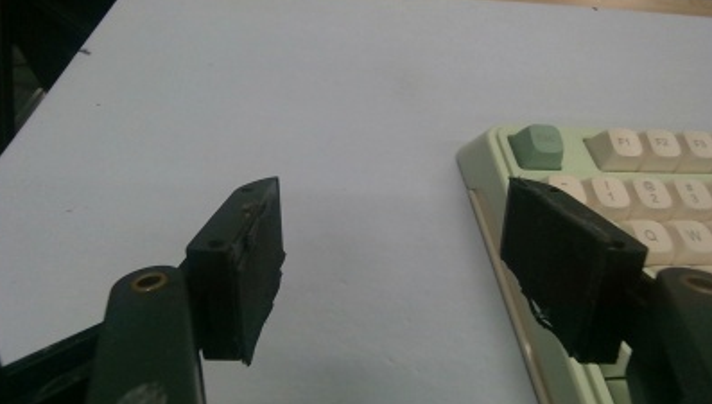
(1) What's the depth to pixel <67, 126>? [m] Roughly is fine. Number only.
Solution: 0.19
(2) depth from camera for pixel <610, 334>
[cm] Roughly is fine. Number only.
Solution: 7
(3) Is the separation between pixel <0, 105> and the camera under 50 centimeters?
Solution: no
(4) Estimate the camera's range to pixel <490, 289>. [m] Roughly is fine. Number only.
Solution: 0.16
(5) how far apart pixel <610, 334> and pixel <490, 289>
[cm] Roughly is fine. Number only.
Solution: 9
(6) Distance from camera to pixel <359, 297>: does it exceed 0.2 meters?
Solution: no
